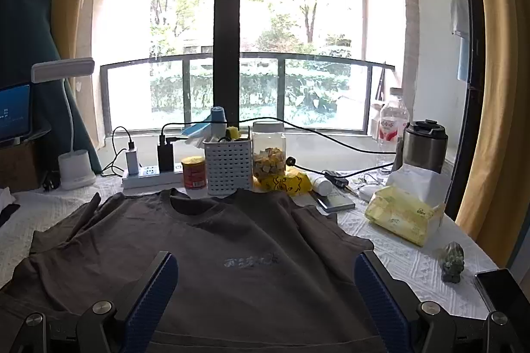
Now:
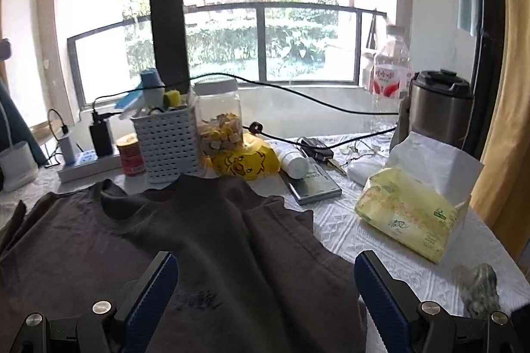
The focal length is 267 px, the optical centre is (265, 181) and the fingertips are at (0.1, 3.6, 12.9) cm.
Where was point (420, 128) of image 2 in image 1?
[410, 161]
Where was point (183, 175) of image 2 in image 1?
[240, 189]
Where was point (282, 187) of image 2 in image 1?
[313, 202]
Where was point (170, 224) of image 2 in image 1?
[240, 216]
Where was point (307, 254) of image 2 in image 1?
[335, 235]
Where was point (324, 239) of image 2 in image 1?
[345, 230]
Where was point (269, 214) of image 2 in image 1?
[309, 213]
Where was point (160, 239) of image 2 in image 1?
[232, 226]
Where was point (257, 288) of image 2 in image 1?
[306, 251]
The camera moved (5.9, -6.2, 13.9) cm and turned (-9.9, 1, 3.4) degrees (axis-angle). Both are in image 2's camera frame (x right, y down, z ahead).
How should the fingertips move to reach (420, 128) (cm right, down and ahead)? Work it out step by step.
Match in image 1: (410, 161)
Lens distortion: too large to triangulate
Depth: about 28.7 cm
Right of the camera: about 19.4 cm
Down from the camera: about -6.6 cm
From the fingertips = (right, down, depth) - fingertips = (19.4, -6.6, 28.7) - (0.1, 3.6, 12.9) = (19.3, -10.2, 15.8) cm
Between the fingers? no
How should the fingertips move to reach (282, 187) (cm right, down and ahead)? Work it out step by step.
Match in image 1: (313, 202)
Lens distortion: small
Corrected for the turn = (313, 202) rotated by (9.9, -1, -3.4) degrees = (308, 153)
Parallax in y = 153 - 187 = -34 px
Pixels from centre = 153 - 181 = -28 px
Depth = (focal length * move down - pixels from centre * move ahead) / parallax = (267 * (-6.2) - (-28) * 13.9) / (-34) = (-1655.4 - (-389.2)) / (-34) = -1266.2 / (-34) = 37.2 cm
Right of the camera = (x - centre x) * depth / focal length = (282 - 265) * 37.2 / 267 = 2.4 cm
Down from the camera = (y - centre y) * depth / focal length = (187 - 181) * 37.2 / 267 = 0.8 cm
From the fingertips = (right, down, depth) - fingertips = (2.4, 0.8, 37.2) - (0.1, 3.6, 12.9) = (2.3, -2.8, 24.3) cm
Between the fingers? no
